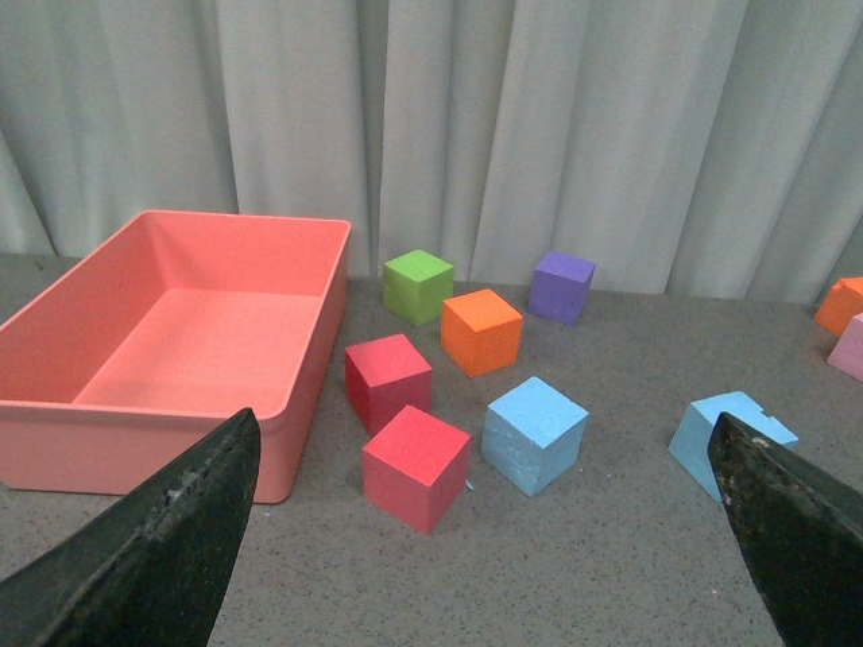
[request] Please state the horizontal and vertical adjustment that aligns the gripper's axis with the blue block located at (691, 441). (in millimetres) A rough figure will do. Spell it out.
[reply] two hundred eleven millimetres right, then two hundred forty-two millimetres down
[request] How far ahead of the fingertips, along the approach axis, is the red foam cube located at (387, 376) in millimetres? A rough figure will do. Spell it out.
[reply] two hundred ninety-eight millimetres
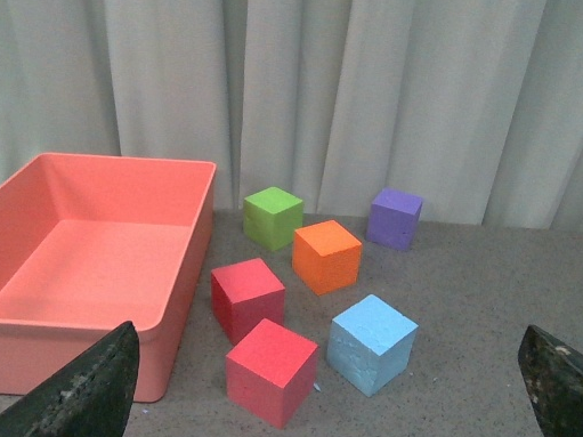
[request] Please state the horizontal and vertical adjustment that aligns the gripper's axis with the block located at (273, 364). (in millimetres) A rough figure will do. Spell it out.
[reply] nineteen millimetres left, then two hundred four millimetres down
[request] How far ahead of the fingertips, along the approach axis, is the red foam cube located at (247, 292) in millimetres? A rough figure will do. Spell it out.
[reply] three hundred millimetres
